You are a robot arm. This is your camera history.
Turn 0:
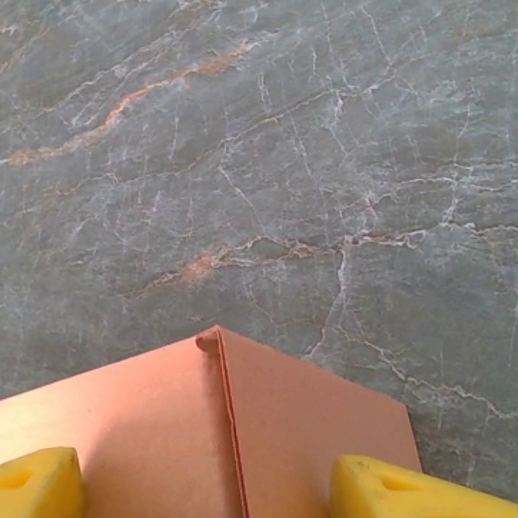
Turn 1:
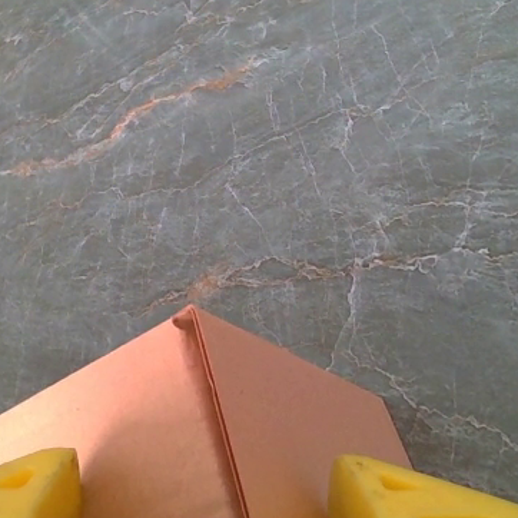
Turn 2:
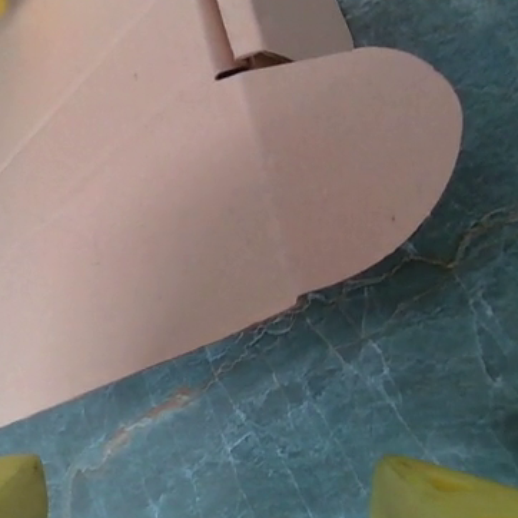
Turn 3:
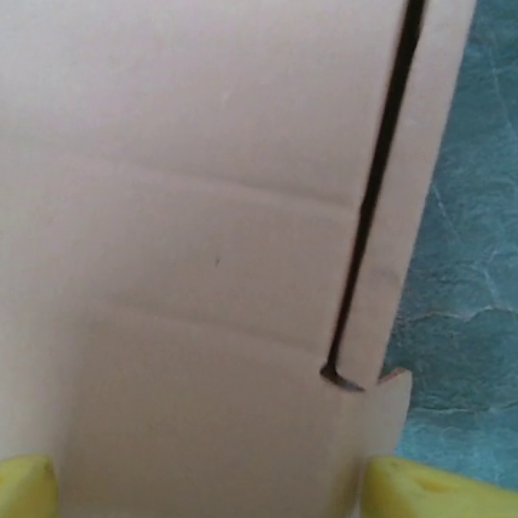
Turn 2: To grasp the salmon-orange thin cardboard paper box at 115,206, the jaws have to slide left.
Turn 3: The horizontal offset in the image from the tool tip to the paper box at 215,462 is 0.1 centimetres right.
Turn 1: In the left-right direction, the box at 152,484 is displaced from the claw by 0.9 centimetres left.
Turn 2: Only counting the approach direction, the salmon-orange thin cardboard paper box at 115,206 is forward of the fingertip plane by 3.3 centimetres.
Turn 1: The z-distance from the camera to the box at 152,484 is 8.8 centimetres.
